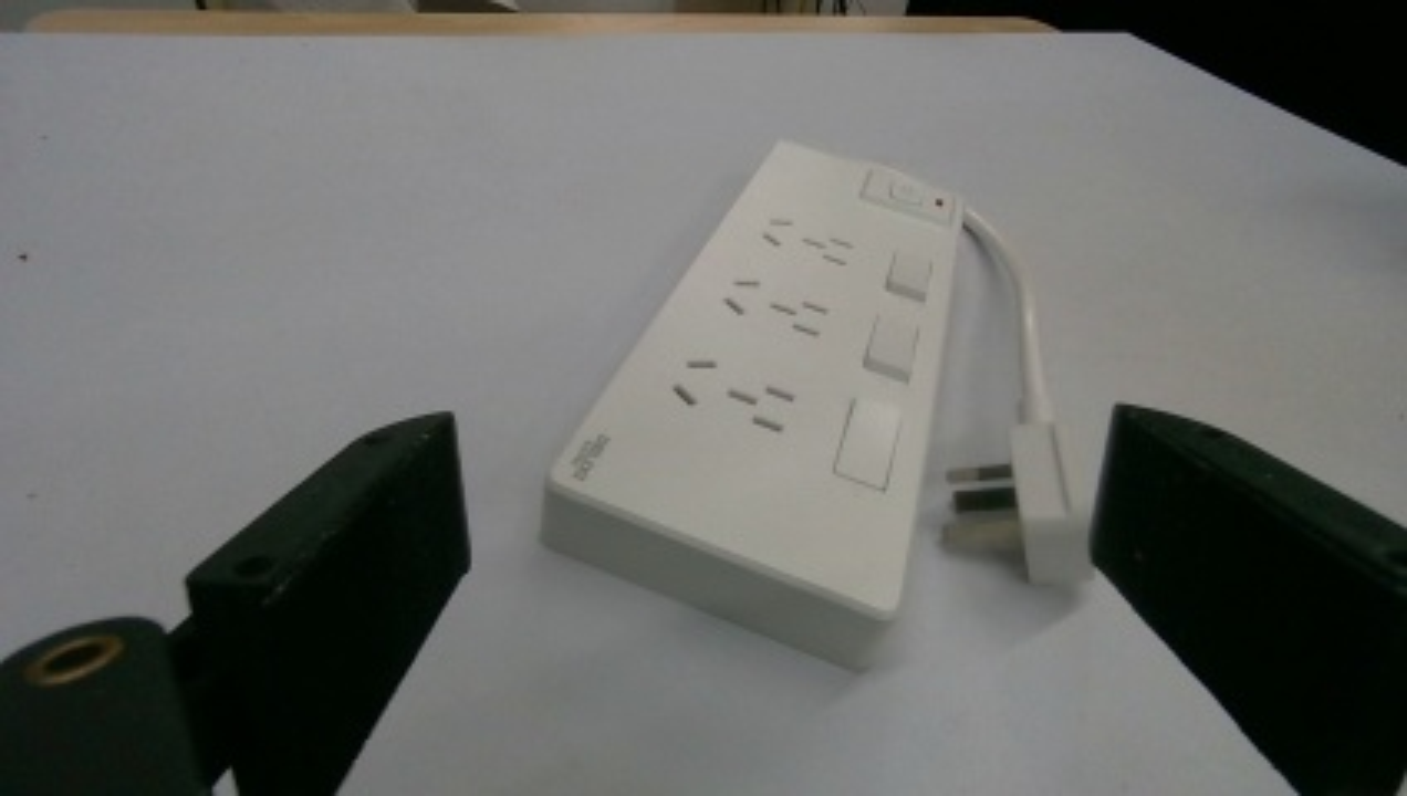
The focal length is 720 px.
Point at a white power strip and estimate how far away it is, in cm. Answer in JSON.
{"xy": [781, 373], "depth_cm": 20.5}
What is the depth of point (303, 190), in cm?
27.6
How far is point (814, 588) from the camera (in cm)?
15.8
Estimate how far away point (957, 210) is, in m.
0.294
